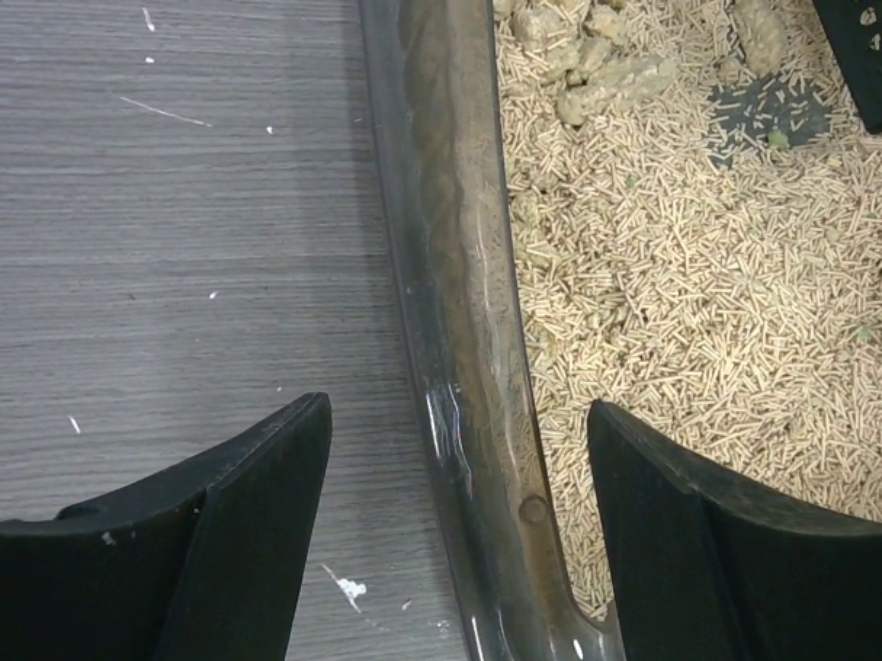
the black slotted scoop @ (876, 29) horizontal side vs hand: right
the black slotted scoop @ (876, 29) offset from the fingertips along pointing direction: 17.2 centimetres
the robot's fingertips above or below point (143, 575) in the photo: above
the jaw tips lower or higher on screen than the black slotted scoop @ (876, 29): lower
